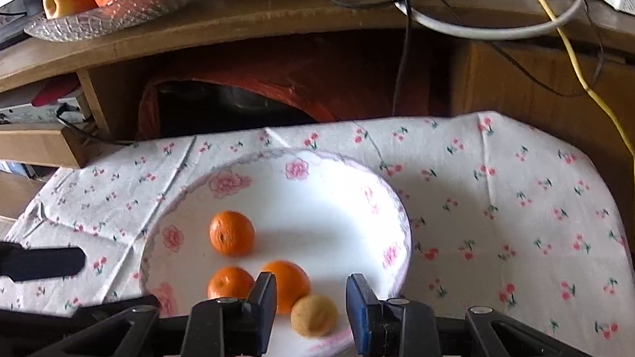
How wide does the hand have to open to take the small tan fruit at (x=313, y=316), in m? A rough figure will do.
About 0.03 metres.
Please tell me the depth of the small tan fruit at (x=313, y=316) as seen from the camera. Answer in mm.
That's 207 millimetres.
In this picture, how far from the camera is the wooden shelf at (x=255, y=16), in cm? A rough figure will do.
Roughly 29 centimetres from the viewpoint.
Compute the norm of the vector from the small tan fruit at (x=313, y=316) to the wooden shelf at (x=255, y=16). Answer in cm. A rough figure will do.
Around 24 centimetres, point to point.
